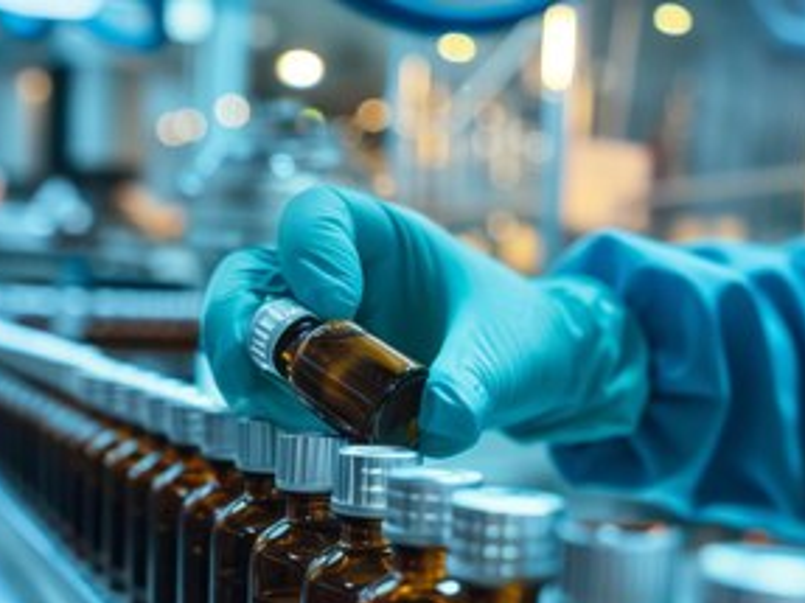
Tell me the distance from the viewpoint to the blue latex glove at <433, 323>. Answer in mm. 512 mm
